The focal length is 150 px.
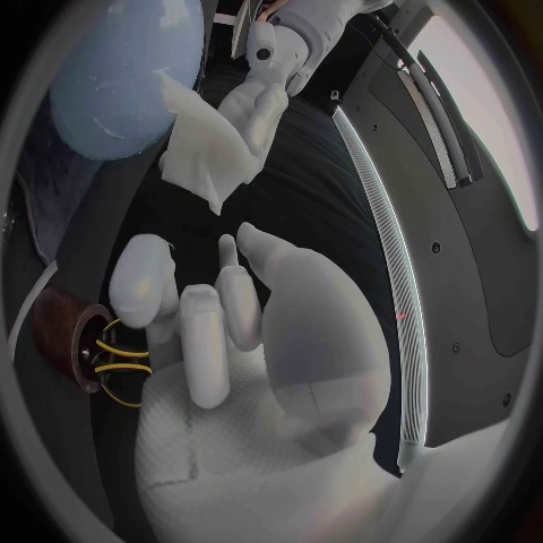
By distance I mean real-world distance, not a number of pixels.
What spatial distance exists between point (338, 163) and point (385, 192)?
0.58 m

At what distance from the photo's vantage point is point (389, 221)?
46.59 inches

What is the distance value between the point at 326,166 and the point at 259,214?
977mm

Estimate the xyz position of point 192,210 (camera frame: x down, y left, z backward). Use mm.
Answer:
(-231, 356, -655)

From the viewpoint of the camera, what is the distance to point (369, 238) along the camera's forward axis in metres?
1.19

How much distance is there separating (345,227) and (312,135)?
3.542 feet

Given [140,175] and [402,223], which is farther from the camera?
[402,223]

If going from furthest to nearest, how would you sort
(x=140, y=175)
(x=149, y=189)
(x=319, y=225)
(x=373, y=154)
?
1. (x=373, y=154)
2. (x=319, y=225)
3. (x=149, y=189)
4. (x=140, y=175)

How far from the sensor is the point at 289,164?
41.57 inches

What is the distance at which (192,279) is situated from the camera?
56.3 centimetres

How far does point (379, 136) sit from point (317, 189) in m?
1.37

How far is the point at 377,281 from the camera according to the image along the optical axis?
1039mm

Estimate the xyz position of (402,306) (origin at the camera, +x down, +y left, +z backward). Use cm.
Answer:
(23.2, -112.0, -96.1)

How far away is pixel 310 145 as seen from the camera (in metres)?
1.33

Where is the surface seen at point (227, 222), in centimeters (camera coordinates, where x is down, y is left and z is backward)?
(-19.0, 19.1, -70.9)

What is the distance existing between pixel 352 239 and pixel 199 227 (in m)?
1.05

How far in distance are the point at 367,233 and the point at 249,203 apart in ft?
3.54

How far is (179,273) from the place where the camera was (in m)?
0.55

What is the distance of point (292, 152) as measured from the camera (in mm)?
1140

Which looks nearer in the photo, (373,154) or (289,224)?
(289,224)

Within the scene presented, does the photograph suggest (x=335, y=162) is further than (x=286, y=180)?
Yes

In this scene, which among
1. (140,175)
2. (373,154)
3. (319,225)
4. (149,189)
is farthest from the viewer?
(373,154)

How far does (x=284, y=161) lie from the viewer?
41.36 inches
